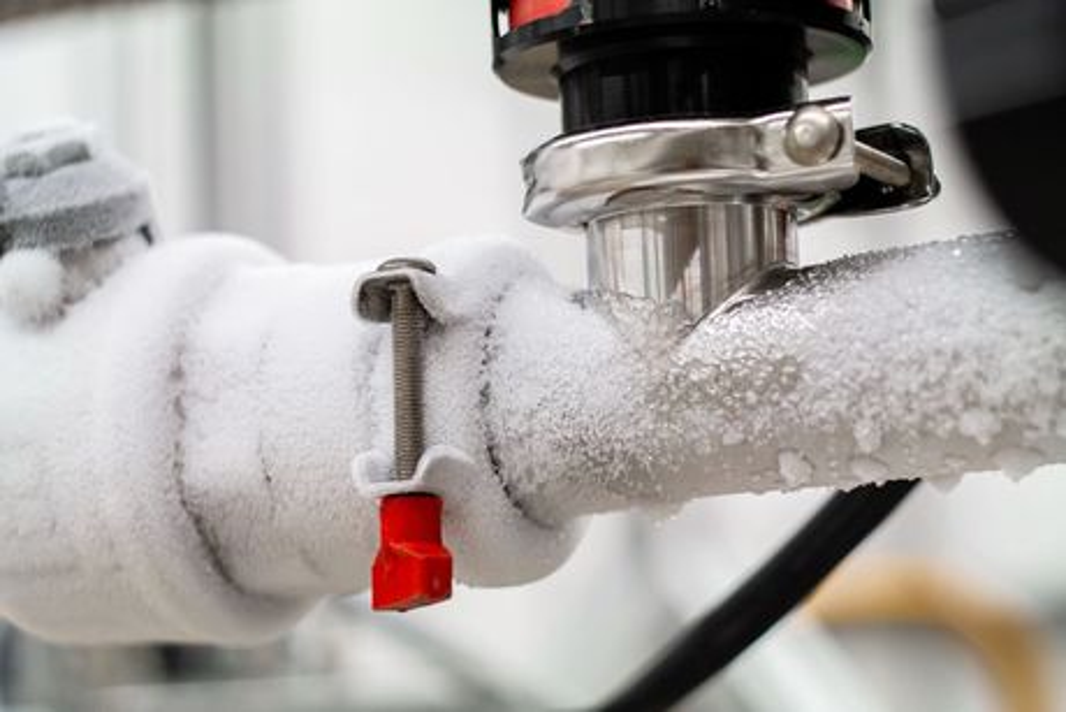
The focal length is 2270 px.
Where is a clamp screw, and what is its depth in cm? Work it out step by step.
Position in the image: (409, 511)
Edges: (395, 260), (413, 604)
Apparent size = √((413 − 395)² + (604 − 260)²) = 344 px
Actual size ≈ 6.4 cm
Distance from the camera = focal length × actual size ÷ apparent size = 2270 × 6.4 ÷ 344 = 42.2 cm
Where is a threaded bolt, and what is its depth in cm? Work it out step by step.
Position in the image: (406, 367)
Edges: (406, 260), (409, 478)
Apparent size = √((409 − 406)² + (478 − 260)²) = 218 px
Actual size ≈ 4.1 cm
Distance from the camera = focal length × actual size ÷ apparent size = 2270 × 4.1 ÷ 218 = 42.7 cm
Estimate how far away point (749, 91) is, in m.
0.426
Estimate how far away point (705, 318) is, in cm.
42.6
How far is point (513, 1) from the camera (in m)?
0.438
